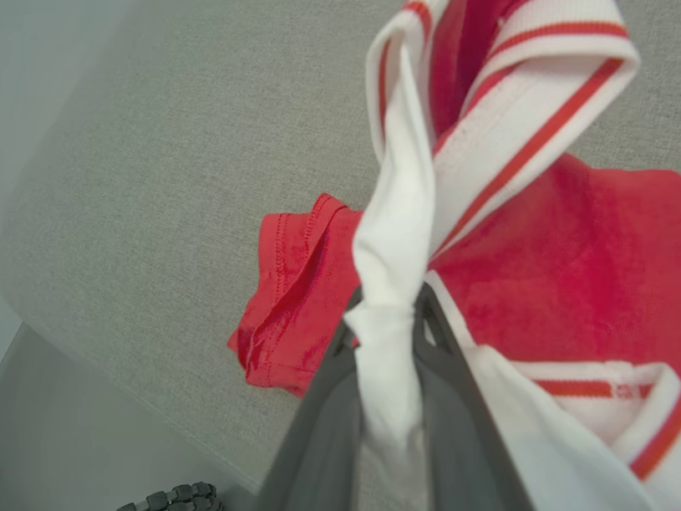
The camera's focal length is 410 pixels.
[request] I need the actual distance from the white cloth at (390, 295) to point (134, 139), not the on-screen one.
[reply] 39.6 centimetres.
[request] how much behind point (308, 330) is point (128, 98)
[reply] 20.1 centimetres.
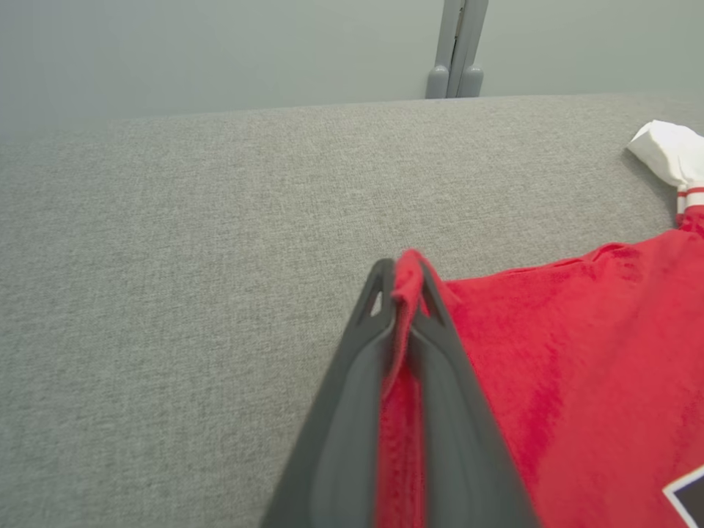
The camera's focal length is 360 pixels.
[request] I need the actual distance from point (460, 295) to the garment at (527, 342), not the on-screen one.
[reply] 3.6 centimetres.
[request] how much behind point (460, 295) is point (421, 86)
[reply] 48.1 centimetres.
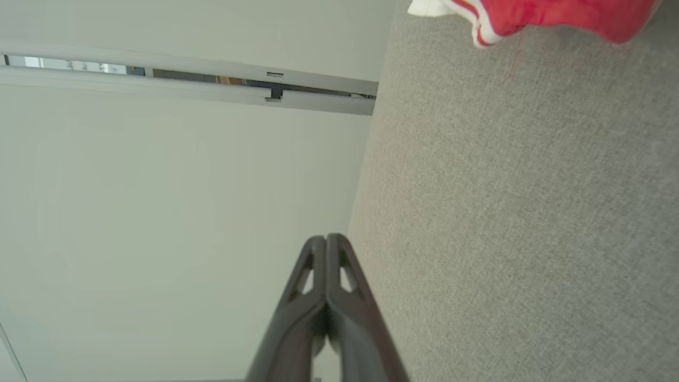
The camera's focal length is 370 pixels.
[request] I need the actual distance from point (575, 290) to point (216, 132), not the on-screen one.
[reply] 77.5 centimetres.
[request] how much behind point (449, 173) is point (83, 320)
[reply] 71.2 centimetres.
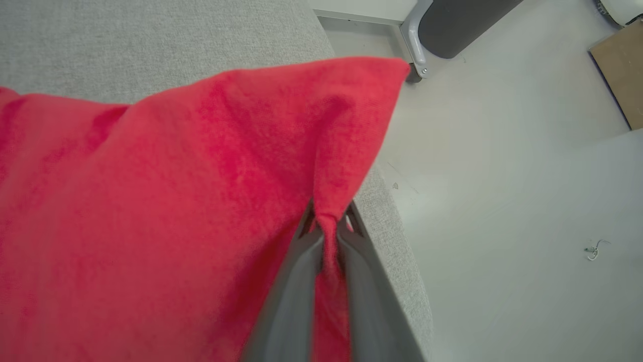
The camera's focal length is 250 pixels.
[request] I need the actual distance from point (300, 57) to the tabletop at (150, 30), not the on-screen one.
[reply] 13.1 centimetres.
[request] how much behind the tabletop at (150, 30) is point (247, 35)
[reply] 3.8 centimetres.
